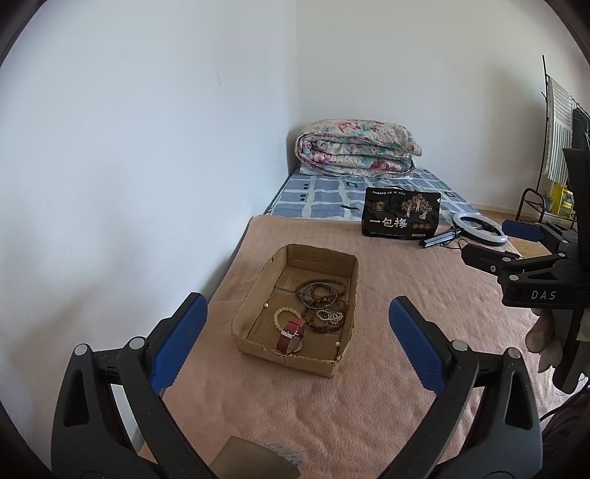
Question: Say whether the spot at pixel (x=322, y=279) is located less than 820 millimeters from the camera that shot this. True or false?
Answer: True

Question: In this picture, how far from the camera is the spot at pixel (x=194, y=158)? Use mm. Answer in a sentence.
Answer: From the lens, the spot at pixel (x=194, y=158) is about 390 millimeters away.

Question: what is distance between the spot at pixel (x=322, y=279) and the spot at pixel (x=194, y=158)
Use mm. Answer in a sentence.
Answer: Measured in 3D, the distance from the spot at pixel (x=322, y=279) to the spot at pixel (x=194, y=158) is 359 millimeters.

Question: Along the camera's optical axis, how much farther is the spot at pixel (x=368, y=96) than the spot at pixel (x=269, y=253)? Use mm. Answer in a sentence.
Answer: Behind the spot at pixel (x=269, y=253), at a greater camera distance, sits the spot at pixel (x=368, y=96), by 800 millimeters.

